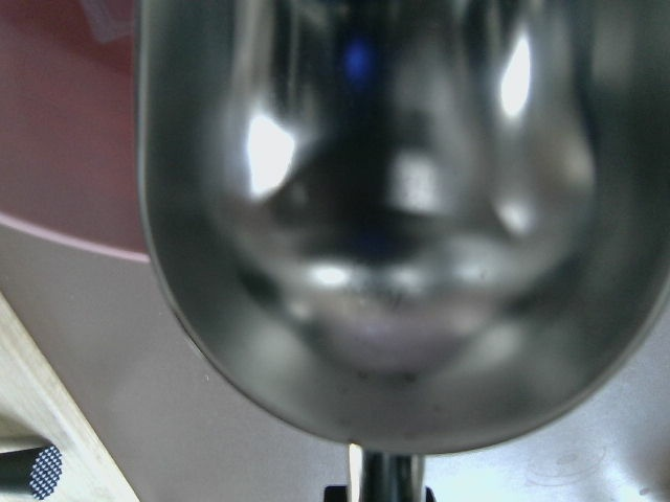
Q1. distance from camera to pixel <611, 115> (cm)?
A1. It's 10.3 cm away.

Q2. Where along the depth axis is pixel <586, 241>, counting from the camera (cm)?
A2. Around 10.7 cm.

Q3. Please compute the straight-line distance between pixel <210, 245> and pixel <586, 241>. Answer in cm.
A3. Just about 8.2 cm.

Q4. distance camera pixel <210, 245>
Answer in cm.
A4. Roughly 10.4 cm.

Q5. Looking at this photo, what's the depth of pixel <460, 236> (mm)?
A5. Roughly 105 mm.

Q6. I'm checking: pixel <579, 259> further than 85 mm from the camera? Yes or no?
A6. yes

